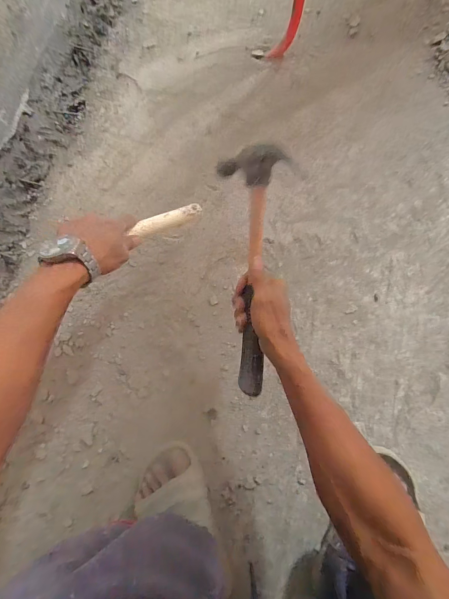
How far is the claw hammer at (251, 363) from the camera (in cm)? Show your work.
Opposite edges: (275, 143), (241, 391)
True span across the view ≈ 32.7 cm
Apparent span = √((275 − 241)² + (391 − 143)²) = 250 px
Focal length ≈ 280 px
Depth = focal length × true span / apparent span = 280 × 32.7 / 250 = 36.6 cm
